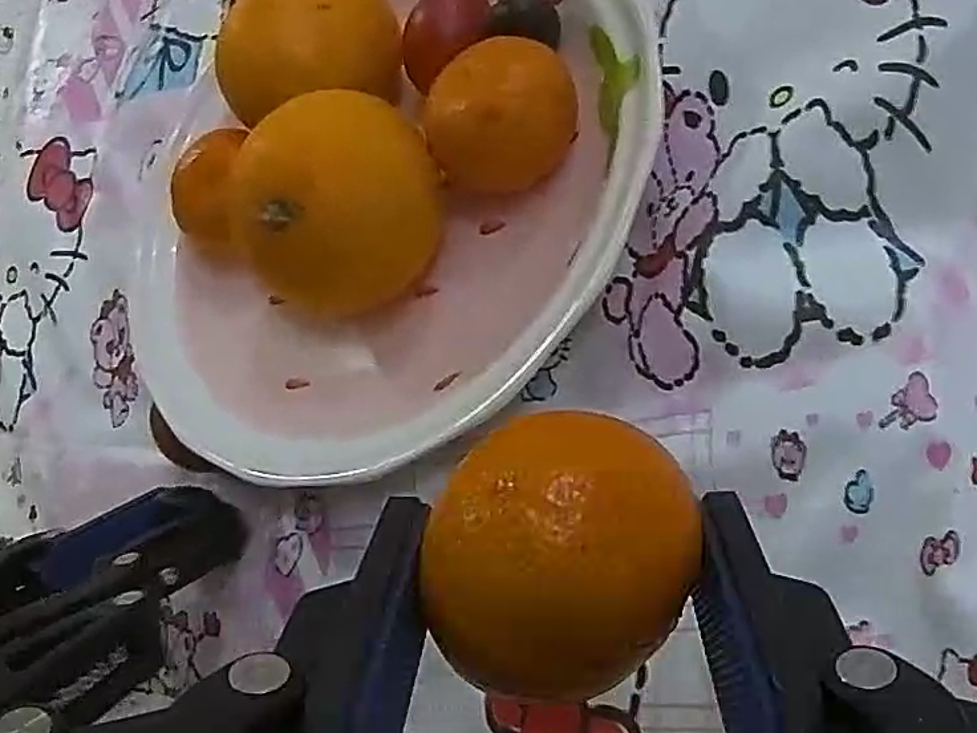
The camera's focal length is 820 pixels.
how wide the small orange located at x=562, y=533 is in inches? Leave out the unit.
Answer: 1.4
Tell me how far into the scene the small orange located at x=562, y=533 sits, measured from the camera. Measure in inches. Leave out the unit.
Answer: 3.8
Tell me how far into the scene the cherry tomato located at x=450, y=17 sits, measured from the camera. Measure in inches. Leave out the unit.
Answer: 9.5
